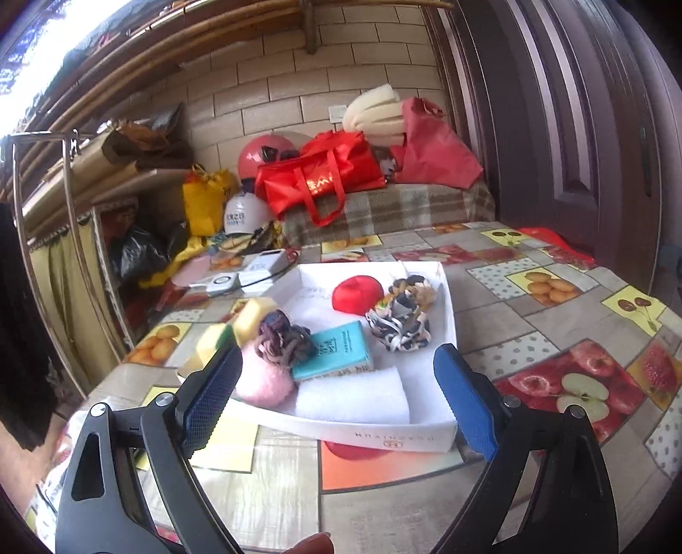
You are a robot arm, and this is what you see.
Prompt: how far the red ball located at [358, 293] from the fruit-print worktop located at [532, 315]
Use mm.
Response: 239 mm.

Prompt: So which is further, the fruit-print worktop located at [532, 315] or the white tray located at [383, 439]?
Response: The fruit-print worktop.

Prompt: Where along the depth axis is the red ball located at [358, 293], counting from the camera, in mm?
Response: 315 mm.

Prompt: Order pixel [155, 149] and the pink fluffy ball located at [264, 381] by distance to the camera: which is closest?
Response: The pink fluffy ball located at [264, 381].

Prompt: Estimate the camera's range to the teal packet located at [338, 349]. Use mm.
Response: 228 mm.

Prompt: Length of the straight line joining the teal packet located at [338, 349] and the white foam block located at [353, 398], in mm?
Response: 50 mm.

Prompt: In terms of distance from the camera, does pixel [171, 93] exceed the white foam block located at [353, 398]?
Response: Yes.

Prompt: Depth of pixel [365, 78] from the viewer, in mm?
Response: 935 mm.

